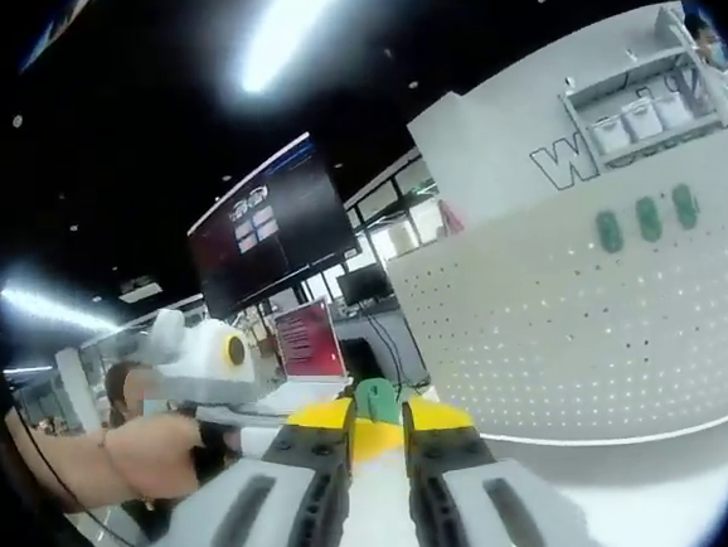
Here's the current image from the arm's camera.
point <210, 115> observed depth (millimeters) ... 1609
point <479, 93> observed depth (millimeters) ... 2157
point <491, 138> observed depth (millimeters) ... 2241
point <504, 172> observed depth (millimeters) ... 2258
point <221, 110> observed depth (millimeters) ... 1612
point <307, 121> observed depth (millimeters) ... 2283
